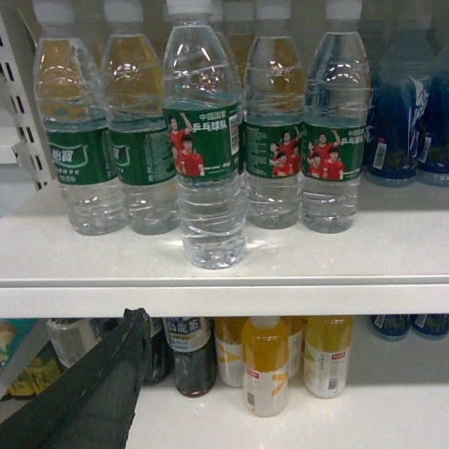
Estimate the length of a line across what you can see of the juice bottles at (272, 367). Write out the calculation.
Physical span ≈ 6.0 cm
Endpoints: (244, 367), (288, 367)
Span in the image = 288 − 244 = 44 px
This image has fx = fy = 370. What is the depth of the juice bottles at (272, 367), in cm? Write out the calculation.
Distance = focal length × physical span ÷ span in the image = 370 × 6.0 ÷ 44 = 50.5 cm
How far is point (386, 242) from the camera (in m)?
0.401
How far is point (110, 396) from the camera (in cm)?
7.8
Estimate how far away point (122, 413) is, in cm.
8.3
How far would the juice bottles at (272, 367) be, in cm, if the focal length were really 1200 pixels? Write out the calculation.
Distance = focal length × physical span ÷ span in the image = 1200 × 6.0 ÷ 44 = 163.6 cm
